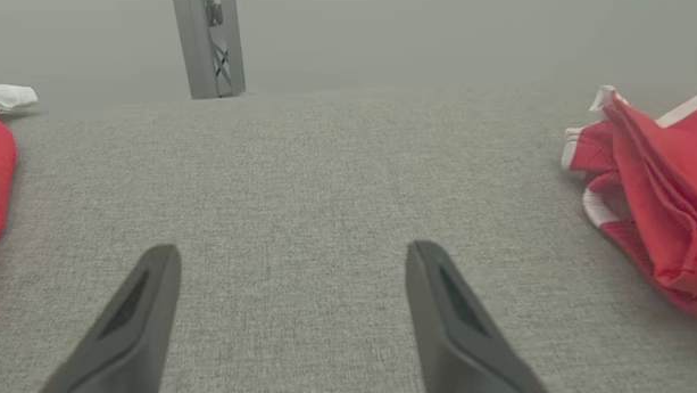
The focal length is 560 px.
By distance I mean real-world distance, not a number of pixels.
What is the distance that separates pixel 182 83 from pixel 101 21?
11.9cm

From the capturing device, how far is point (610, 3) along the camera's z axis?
69.2 cm

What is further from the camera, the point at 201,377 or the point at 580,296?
the point at 580,296

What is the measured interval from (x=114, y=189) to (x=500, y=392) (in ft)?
0.829

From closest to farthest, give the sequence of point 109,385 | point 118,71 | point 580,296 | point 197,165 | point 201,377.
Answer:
1. point 109,385
2. point 201,377
3. point 580,296
4. point 197,165
5. point 118,71

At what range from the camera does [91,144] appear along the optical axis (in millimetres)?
334

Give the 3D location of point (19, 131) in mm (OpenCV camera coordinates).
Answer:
(-219, -43, 351)

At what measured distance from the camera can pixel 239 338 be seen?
20.4 cm

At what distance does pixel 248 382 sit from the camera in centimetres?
18.9

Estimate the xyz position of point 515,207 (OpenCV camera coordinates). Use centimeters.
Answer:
(7.7, 0.5, 27.6)

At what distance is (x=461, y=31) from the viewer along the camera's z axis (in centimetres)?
69.4

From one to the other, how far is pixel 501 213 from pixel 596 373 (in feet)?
0.294

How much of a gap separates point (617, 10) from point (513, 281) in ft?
1.935

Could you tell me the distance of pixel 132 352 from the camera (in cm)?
7.6

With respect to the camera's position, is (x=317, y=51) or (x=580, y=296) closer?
(x=580, y=296)

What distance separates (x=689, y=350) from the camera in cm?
20.8

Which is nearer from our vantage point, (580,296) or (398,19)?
(580,296)

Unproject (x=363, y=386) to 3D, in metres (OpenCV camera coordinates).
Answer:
(0.004, 0.062, 0.190)

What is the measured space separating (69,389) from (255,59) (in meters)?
0.652

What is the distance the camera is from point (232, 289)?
223 millimetres

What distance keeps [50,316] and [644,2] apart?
727 mm

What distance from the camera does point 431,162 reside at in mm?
312

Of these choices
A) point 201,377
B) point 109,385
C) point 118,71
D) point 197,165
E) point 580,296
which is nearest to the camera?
point 109,385
